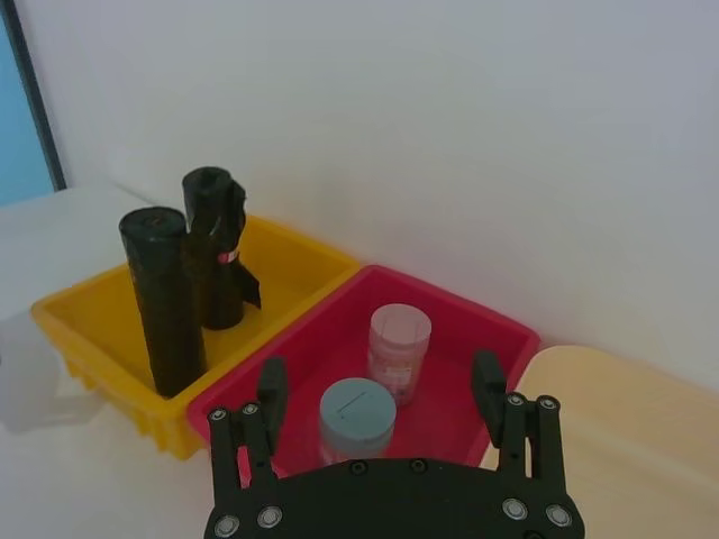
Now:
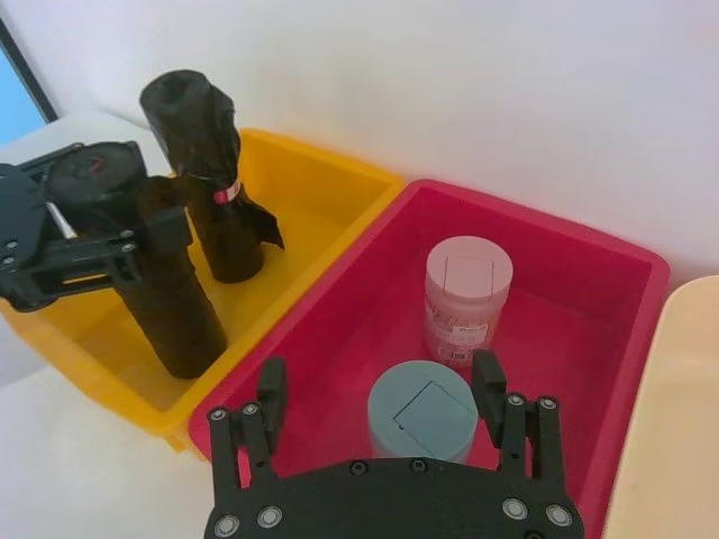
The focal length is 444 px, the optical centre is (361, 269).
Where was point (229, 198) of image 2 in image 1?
[229, 260]
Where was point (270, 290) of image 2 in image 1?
[245, 338]
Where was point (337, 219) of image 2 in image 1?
[305, 290]
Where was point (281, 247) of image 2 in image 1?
[258, 307]
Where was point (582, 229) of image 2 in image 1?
[483, 309]
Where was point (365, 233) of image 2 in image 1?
[328, 296]
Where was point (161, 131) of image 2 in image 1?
[193, 206]
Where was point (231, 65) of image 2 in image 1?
[239, 167]
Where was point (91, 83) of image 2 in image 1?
[110, 163]
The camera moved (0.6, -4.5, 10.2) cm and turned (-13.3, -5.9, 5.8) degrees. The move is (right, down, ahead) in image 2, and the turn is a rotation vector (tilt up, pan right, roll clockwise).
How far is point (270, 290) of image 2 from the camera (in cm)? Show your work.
Match in image 1: (245, 338)
Lens distortion: small
With the camera's turn undone = (245, 338) rotated by (13.3, 5.9, -5.8) degrees = (296, 243)
Shift in y = 243 - 290 = -47 px
Pixels from centre = 243 - 269 = -26 px
Depth = (focal length * move down - pixels from centre * move ahead) / shift = (444 * (-4.5) - (-26) * 10.2) / (-47) = (-1998 - (-265.2)) / (-47) = -1732.8 / (-47) = 36.9 cm
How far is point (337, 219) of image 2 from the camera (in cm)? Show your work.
Match in image 1: (305, 290)
Lens distortion: small
With the camera's turn undone = (305, 290) rotated by (13.3, 5.9, -5.8) degrees = (348, 190)
Shift in y = 190 - 219 = -29 px
Pixels from centre = 190 - 269 = -79 px
Depth = (focal length * move down - pixels from centre * move ahead) / shift = (444 * (-4.5) - (-79) * 10.2) / (-29) = (-1998 - (-805.8)) / (-29) = -1192.2 / (-29) = 41.1 cm
